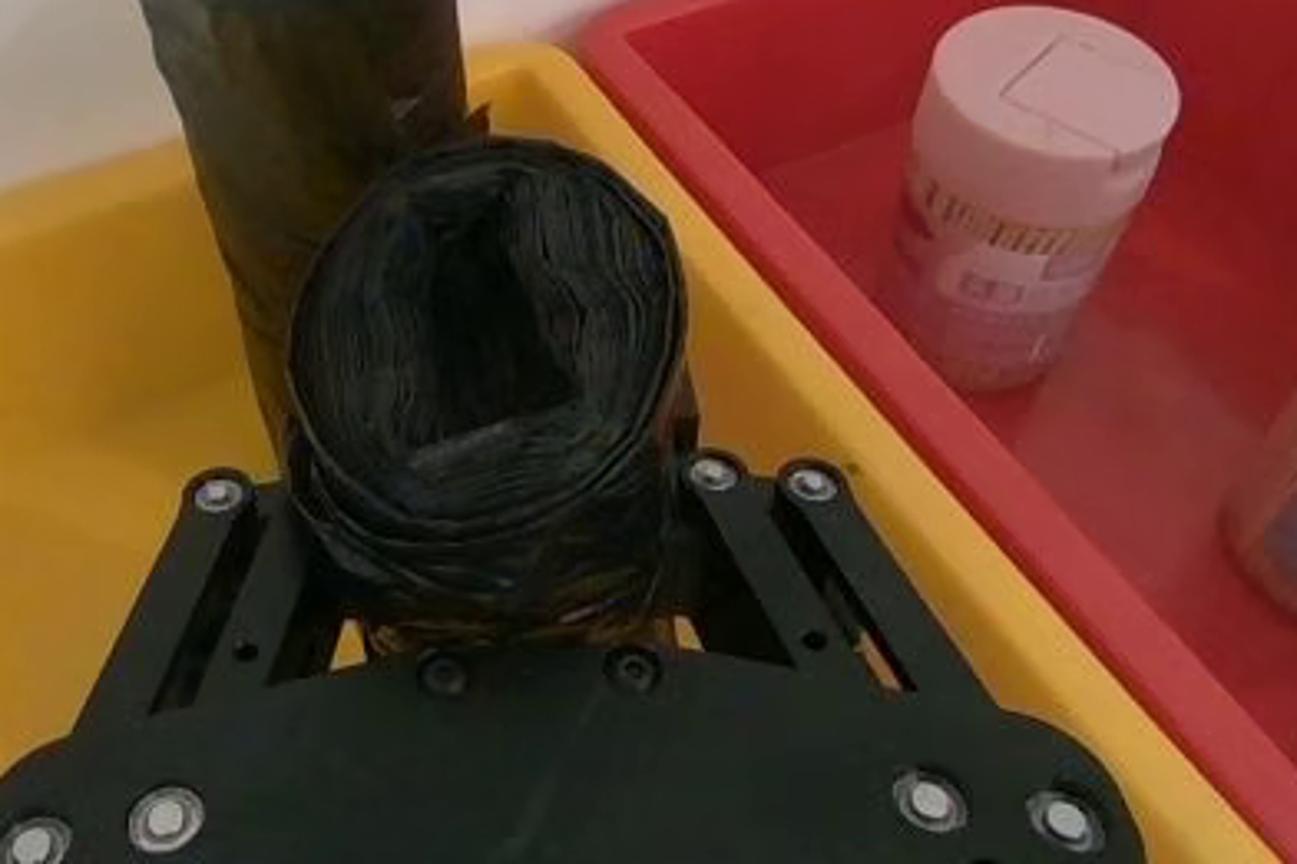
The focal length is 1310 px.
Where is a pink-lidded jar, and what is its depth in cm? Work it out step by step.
Pixel: (1047, 107)
Edge pixels: (912, 164), (1119, 233)
Size in the image = √((1119 − 912)² + (233 − 164)²) = 218 px
Physical size ≈ 4.6 cm
Depth = focal length × physical size / size in the image = 1310 × 4.6 / 218 = 27.6 cm
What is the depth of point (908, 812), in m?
0.104
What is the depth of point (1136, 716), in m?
0.181
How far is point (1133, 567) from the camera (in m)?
0.290
